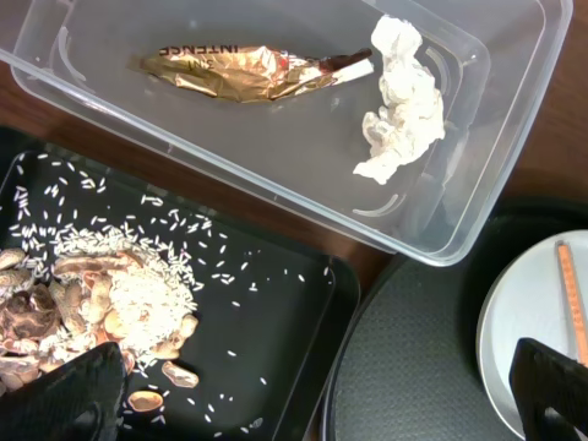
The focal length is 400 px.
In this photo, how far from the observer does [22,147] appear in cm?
29.3

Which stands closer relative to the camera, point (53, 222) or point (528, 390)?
point (528, 390)

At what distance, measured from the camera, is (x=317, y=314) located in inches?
12.42

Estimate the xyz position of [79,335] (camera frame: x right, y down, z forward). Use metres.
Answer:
(-0.153, 0.082, 0.293)

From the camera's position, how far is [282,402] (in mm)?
313

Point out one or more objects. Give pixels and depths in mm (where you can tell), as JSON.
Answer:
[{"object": "wrapper", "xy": [237, 71], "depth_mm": 281}, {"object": "clear tub", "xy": [505, 161]}]

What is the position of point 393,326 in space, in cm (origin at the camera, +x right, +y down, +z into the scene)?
(8.2, 8.7, 32.0)

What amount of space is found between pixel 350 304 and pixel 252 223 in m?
0.10

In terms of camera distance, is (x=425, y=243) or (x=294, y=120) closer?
(x=425, y=243)

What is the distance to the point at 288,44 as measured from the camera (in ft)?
1.02

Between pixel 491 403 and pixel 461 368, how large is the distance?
0.04 m

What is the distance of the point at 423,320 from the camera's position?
12.71 inches

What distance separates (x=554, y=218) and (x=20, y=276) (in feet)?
1.37

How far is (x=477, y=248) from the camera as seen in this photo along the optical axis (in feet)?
1.07

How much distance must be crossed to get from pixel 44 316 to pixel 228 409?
5.75 inches

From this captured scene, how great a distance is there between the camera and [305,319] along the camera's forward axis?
31.4 centimetres

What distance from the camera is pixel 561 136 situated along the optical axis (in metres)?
0.34

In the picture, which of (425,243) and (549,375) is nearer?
(549,375)
